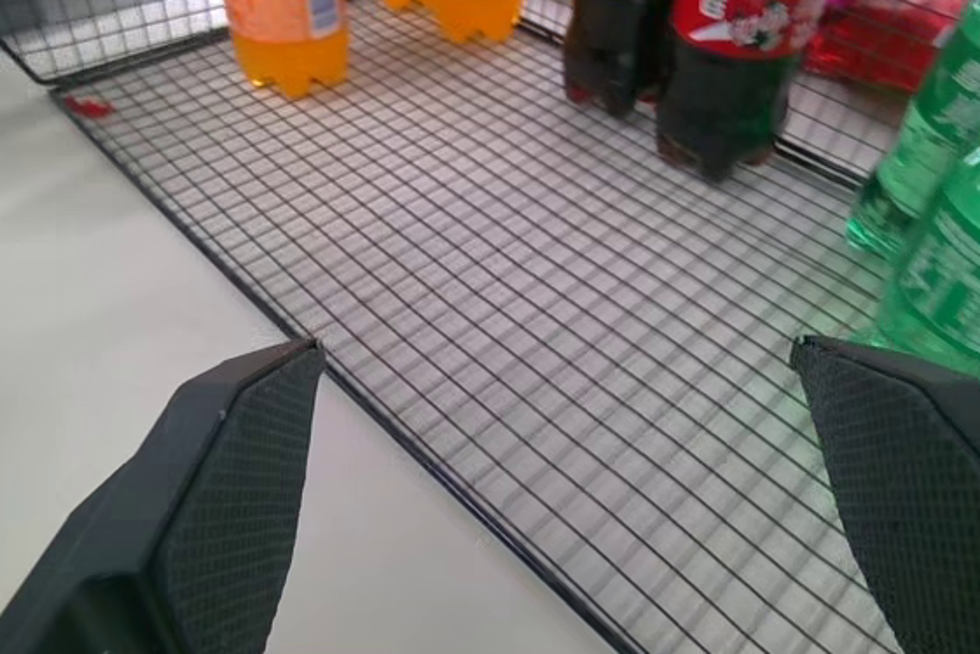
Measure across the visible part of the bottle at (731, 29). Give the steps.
True size ~ 5.9 cm
Opposite edges: (672, 12), (801, 51)
Size in pixels = sqrt((801 - 672)**2 + (51 - 12)**2) = 135 px
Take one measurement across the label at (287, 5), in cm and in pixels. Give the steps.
True size ~ 5.9 cm
Opposite edges: (225, 8), (344, 4)
Size in pixels = sqrt((344 - 225)**2 + (8 - 4)**2) = 119 px
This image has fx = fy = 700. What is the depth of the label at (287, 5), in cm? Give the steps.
Distance = focal length * true size / size in pixels = 700 * 5.9 / 119 = 34.7 cm
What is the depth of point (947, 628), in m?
0.07
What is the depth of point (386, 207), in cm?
31.9
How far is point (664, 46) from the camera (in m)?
0.34
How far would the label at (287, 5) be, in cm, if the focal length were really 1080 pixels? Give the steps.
Distance = focal length * true size / size in pixels = 1080 * 5.9 / 119 = 53.5 cm
